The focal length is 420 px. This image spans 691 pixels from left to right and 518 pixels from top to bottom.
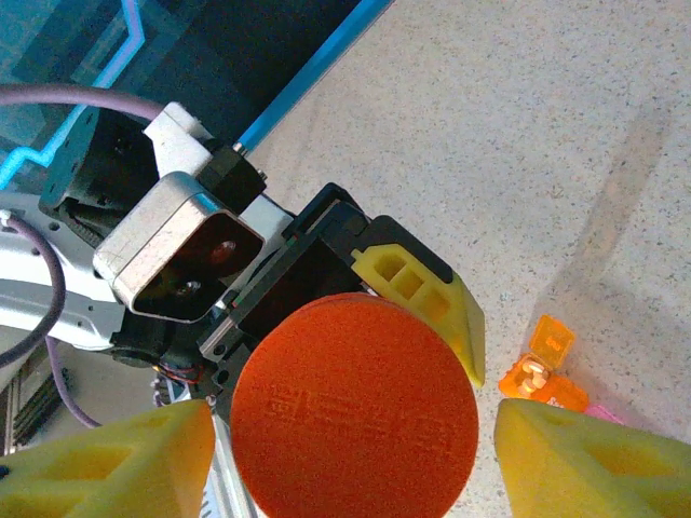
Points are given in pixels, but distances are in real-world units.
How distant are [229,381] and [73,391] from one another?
2.462 ft

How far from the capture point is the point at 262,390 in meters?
0.08

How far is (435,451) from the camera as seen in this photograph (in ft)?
0.26

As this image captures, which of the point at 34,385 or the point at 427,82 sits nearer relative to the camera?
the point at 427,82

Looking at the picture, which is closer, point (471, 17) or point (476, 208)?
point (476, 208)

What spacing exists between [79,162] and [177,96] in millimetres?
537

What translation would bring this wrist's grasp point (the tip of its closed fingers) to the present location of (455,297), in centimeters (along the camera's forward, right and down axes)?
(6.0, 3.8, -2.2)

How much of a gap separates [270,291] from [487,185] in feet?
1.06

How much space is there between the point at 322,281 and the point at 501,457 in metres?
0.11

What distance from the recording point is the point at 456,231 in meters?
0.43

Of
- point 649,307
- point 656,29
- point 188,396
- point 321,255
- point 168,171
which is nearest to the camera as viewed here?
point 168,171

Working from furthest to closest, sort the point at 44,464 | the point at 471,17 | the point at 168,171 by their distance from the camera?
the point at 471,17 → the point at 168,171 → the point at 44,464

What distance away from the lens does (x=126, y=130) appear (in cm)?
19.7

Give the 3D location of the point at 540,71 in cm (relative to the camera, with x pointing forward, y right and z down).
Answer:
(44.2, 20.4, -20.2)

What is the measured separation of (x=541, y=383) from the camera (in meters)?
0.33

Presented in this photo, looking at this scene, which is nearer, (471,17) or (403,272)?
(403,272)

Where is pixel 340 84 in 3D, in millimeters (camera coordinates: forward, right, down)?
(625, -10, -265)

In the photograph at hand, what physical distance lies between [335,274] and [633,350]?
26.2cm

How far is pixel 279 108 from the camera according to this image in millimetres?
710

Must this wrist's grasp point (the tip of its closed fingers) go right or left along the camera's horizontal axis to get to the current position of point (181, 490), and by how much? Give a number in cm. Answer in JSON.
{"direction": "left", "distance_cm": 3.0}

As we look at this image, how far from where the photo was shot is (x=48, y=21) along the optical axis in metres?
0.53

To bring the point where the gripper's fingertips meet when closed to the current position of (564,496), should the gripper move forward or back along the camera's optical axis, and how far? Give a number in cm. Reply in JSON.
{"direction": "back", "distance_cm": 2.9}

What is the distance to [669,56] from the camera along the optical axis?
374 millimetres

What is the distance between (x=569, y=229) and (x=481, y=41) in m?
0.27

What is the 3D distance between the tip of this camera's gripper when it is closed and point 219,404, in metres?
0.09

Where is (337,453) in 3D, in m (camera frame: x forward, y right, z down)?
(0.078, -0.002, 0.035)

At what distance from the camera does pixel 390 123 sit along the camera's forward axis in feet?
1.77
